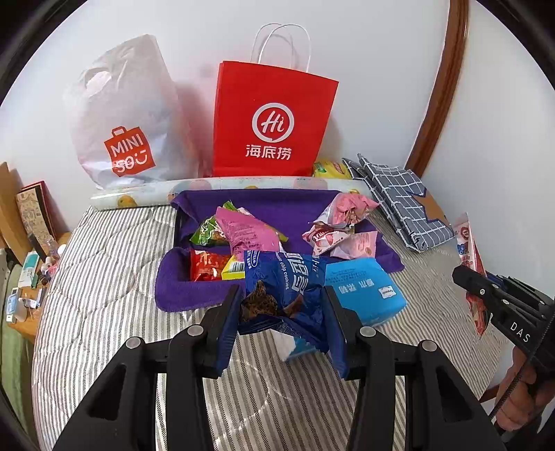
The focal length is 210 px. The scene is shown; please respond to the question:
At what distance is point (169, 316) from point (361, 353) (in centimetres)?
22.4

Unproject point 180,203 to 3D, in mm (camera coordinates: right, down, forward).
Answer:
(-167, -55, 322)

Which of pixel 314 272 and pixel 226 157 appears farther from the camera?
pixel 226 157

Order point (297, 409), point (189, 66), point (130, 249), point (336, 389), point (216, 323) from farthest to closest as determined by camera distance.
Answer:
point (189, 66)
point (130, 249)
point (336, 389)
point (297, 409)
point (216, 323)

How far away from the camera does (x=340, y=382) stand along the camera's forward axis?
18.9 centimetres

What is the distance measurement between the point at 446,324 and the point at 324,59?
2.040ft

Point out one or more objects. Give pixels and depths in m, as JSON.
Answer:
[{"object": "red packet", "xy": [206, 265], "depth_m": 0.245}, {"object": "green packet", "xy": [206, 232], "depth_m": 0.292}, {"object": "pink packet", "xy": [243, 232], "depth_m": 0.256}, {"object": "purple cloth-lined tray", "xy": [194, 295], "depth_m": 0.218}, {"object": "white plastic shopping bag", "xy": [121, 115], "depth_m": 0.233}, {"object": "grey striped quilt", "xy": [104, 278], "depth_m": 0.222}]

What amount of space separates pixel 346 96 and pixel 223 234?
0.49 meters

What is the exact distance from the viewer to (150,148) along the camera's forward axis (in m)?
0.30

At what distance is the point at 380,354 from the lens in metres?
0.06

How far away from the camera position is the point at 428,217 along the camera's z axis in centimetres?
48.6

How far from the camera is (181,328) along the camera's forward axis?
207 mm

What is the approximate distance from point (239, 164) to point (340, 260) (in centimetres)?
27.8

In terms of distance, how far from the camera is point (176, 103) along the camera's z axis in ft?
0.98

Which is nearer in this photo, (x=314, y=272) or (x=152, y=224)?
(x=314, y=272)

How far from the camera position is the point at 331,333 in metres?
0.09

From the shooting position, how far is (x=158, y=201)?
34.6cm

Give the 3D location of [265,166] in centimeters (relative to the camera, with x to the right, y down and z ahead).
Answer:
(-3.5, -15.0, 44.0)
